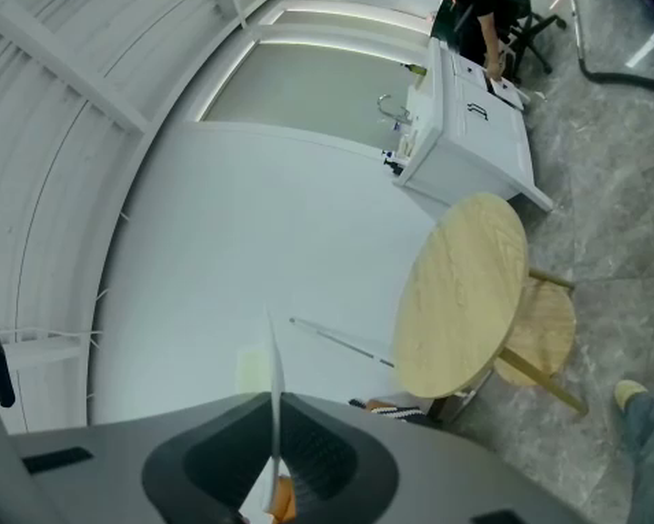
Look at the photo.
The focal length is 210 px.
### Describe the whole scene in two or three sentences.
The photo is a tilted, wide-angle view of an indoor room with white walls and a grey floor. A round wooden table with a lower round shelf or surface stands near a white cabinet with a faucet, and parts of people are visible at the edges. The dark and grey parts of the gripper fill the bottom of the view.

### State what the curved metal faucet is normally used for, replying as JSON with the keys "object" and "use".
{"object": "faucet", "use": "dispensing water for washing or filling things"}

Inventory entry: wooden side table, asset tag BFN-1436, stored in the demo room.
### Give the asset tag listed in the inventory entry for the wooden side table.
The asset tag listed is BFN-1436.

### Does pixel (370, 155) lie farther from the camera than pixel (450, 284)?
yes

### Check whether the table located at (464, 295) lies at a greater depth than pixel (364, 174).
no

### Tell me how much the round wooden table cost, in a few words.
Can't tell from the photo.

### Pixel (458, 220) is how far from the camera?
23.9 in

